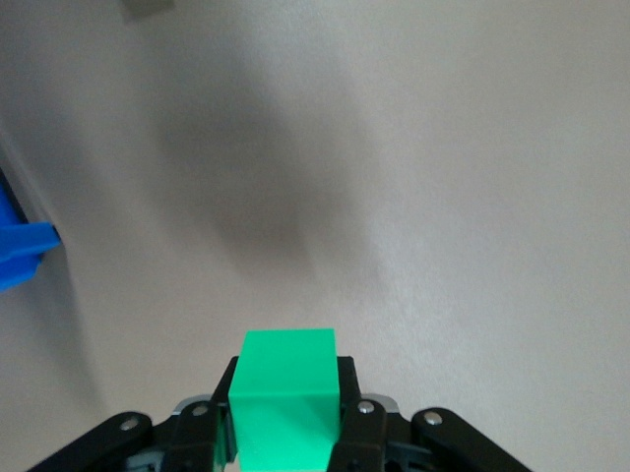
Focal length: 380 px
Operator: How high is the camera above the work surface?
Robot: The camera is at 25 centimeters.
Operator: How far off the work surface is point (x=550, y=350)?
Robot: It's 0 centimeters up.
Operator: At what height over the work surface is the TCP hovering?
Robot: The tips are 9 centimeters up.
